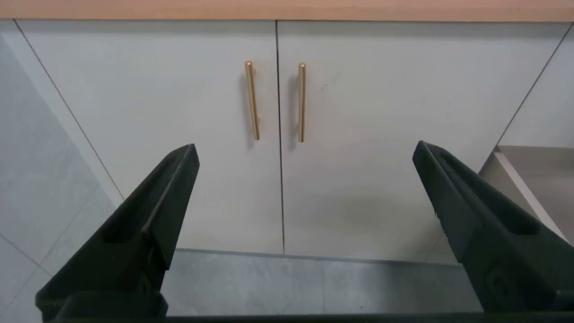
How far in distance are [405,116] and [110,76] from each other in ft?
1.63

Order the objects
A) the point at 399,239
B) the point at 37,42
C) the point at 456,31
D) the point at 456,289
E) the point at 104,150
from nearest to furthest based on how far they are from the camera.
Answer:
1. the point at 456,31
2. the point at 37,42
3. the point at 104,150
4. the point at 399,239
5. the point at 456,289

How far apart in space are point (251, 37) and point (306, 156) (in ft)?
0.80

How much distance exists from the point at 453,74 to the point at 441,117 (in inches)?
3.10

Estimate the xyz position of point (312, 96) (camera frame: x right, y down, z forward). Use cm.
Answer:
(4.5, -11.1, 47.9)

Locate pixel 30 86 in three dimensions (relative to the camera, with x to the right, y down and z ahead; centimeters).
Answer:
(-44.0, -13.4, 49.8)

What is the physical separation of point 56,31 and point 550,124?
0.81 m

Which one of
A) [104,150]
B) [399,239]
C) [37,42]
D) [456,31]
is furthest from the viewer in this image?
[399,239]

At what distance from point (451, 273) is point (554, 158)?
0.51 meters

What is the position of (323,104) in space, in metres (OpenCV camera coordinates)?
(0.063, -0.100, 0.489)

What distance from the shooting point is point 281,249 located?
0.82 metres

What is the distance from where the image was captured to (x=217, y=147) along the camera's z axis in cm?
57.1

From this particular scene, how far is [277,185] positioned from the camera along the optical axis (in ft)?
2.09

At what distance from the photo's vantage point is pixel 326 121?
512mm

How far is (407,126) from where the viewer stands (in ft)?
1.67

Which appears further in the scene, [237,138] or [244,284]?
[244,284]

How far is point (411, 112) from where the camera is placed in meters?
0.49

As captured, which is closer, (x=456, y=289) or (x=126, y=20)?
(x=126, y=20)

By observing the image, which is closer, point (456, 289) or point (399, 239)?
point (399, 239)

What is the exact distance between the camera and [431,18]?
0.37 metres

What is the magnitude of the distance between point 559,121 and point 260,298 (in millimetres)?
800

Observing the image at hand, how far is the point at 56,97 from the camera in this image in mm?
519

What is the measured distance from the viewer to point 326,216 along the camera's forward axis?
703 millimetres
